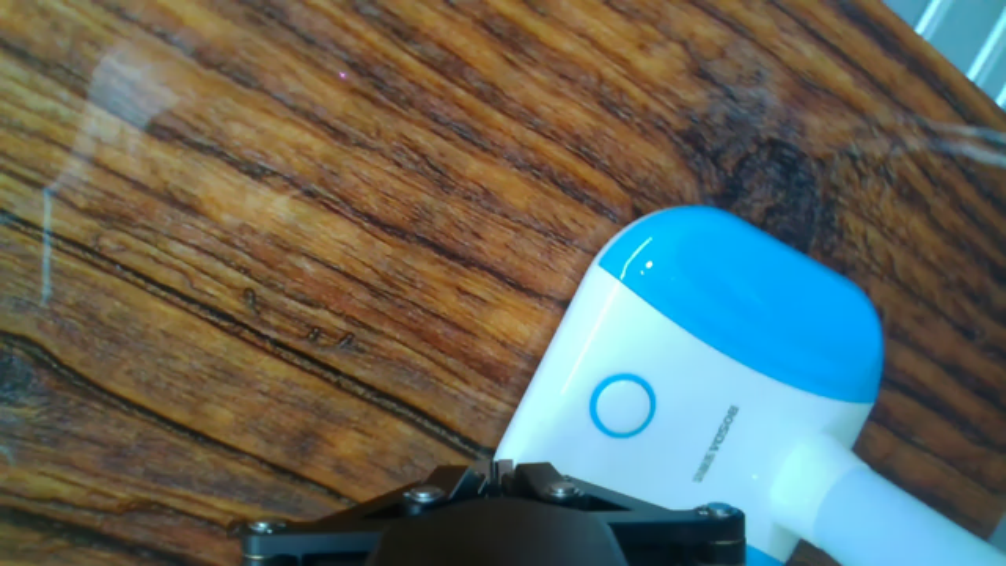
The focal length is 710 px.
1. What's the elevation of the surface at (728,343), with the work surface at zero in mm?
33
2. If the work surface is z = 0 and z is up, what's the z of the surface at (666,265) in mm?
25
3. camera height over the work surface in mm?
260
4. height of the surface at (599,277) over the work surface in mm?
16
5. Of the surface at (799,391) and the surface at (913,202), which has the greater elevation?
surface at (799,391)
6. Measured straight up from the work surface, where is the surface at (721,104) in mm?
0
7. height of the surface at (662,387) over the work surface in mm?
33
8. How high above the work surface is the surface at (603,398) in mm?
30
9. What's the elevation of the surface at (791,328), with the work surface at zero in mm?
30
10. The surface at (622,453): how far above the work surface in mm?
33
